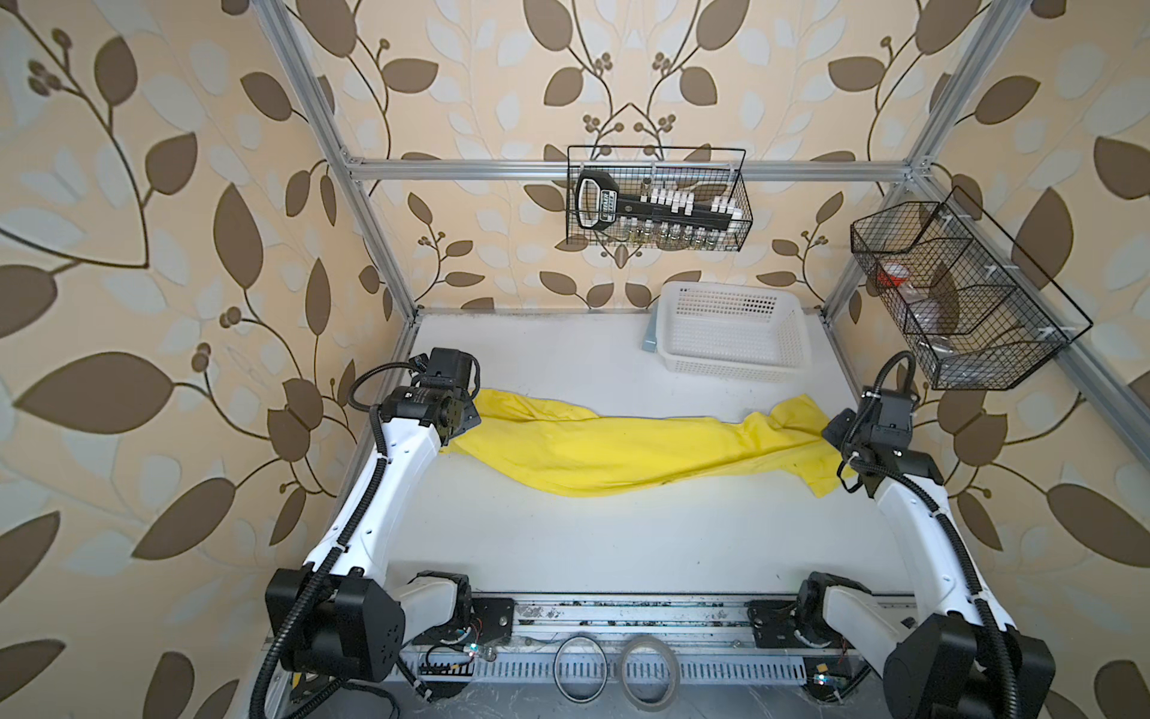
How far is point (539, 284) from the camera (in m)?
1.201
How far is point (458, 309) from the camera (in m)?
1.268
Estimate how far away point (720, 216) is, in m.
0.830
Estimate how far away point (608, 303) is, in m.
1.254
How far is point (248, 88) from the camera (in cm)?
69.7
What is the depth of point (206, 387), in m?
0.626
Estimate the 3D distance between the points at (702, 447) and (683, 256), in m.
0.492
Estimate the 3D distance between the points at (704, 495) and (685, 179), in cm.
64.8
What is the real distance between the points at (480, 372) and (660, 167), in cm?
57.5
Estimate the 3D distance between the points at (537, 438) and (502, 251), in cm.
48.9
